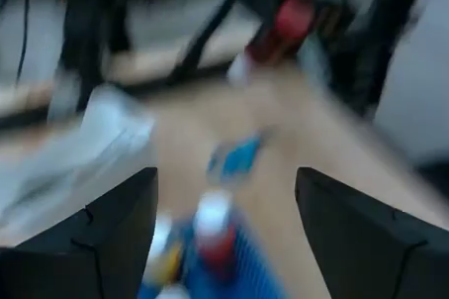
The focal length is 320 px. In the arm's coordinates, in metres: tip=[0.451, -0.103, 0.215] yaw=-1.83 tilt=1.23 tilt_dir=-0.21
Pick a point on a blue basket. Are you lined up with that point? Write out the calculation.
Blue basket: at (241, 254)
Where the gripper would land if it went straight down: below the image
Gap right in the image: about 0.001 m
Gap up in the image: about 0.079 m
Image right, in the arm's axes = (cos(yaw), sin(yaw)) = (cos(-1.83), sin(-1.83)) = (-0.256, -0.967)
Image up, in the arm's axes = (-sin(yaw), cos(yaw)) = (0.967, -0.256)
Move = gap right * image right + gap up * image up = 0.001 * (-0.256, -0.967) + 0.079 * (0.967, -0.256) = (0.076, -0.021) m
New position = tip + move = (0.451, -0.103) + (0.076, -0.021) = (0.527, -0.124) m
Length of the move = sqrt(0.076^2 + (-0.021)^2) = 0.079 m
Lined up (within 0.02 m)? 0.079 >= 0.02, so no
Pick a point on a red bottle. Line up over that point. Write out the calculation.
Red bottle: at (281, 24)
Where the gripper would land if it went straight down: below the image
Gap right in the image: about 0.060 m
Gap up in the image: about 0.221 m
Image right, in the arm's axes = (cos(yaw), sin(yaw)) = (cos(-1.83), sin(-1.83)) = (-0.256, -0.967)
Image up, in the arm's axes = (-sin(yaw), cos(yaw)) = (0.967, -0.256)
Move = gap right * image right + gap up * image up = 0.060 * (-0.256, -0.967) + 0.221 * (0.967, -0.256) = (0.198, -0.115) m
New position = tip + move = (0.451, -0.103) + (0.198, -0.115) = (0.649, -0.218) m
Length of the move = sqrt(0.198^2 + (-0.115)^2) = 0.229 m
Lined up already (within 0.02 m)? 0.229 >= 0.02, so no
